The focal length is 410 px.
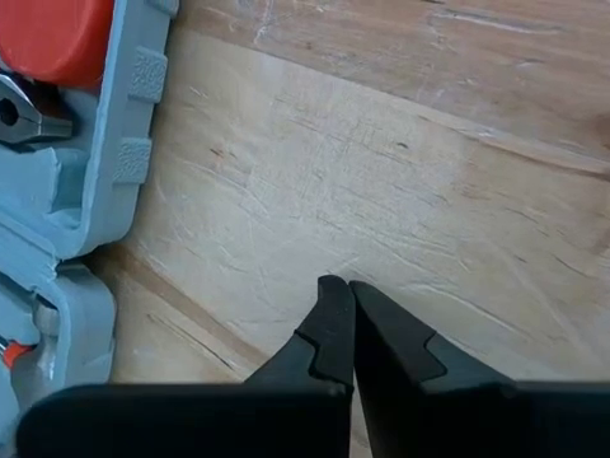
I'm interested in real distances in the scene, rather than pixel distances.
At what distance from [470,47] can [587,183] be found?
39mm

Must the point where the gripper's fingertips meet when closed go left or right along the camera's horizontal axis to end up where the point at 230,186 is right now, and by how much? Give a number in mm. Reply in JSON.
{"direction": "left", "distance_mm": 36}

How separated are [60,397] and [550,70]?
99mm

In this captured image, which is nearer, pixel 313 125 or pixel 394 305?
pixel 394 305

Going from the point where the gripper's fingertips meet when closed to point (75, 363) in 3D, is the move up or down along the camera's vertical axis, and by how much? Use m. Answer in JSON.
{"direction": "down", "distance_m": 0.025}

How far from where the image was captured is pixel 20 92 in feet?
0.426

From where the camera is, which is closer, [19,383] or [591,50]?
[591,50]

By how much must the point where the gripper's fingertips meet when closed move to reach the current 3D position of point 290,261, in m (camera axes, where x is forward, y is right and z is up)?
(0.009, -0.018, 0.010)

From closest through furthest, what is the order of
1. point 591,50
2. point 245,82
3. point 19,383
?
point 591,50, point 245,82, point 19,383

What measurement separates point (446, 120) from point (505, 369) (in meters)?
0.059

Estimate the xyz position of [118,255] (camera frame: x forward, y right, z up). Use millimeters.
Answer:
(154, -68, -10)

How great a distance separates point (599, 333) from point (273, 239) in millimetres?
81

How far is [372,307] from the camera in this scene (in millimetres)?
86

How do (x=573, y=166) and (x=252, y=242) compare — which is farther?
(x=252, y=242)

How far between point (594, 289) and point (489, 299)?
0.81 inches

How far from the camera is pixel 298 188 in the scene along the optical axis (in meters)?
0.115

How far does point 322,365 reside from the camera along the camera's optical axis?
62 mm

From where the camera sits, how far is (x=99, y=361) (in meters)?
0.149

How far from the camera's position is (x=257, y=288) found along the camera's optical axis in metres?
0.124

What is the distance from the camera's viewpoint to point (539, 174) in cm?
8.6

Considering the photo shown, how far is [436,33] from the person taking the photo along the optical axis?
9.4 cm

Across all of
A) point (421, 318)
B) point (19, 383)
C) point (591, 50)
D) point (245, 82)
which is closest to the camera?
point (591, 50)

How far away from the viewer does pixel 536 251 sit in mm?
88

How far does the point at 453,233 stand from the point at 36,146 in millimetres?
132

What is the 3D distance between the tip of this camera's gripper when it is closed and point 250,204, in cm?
4.2

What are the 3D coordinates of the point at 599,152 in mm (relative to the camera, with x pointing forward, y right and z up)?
(81, 59, 15)

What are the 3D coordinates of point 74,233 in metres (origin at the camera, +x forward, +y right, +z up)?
(0.124, -0.068, -0.001)
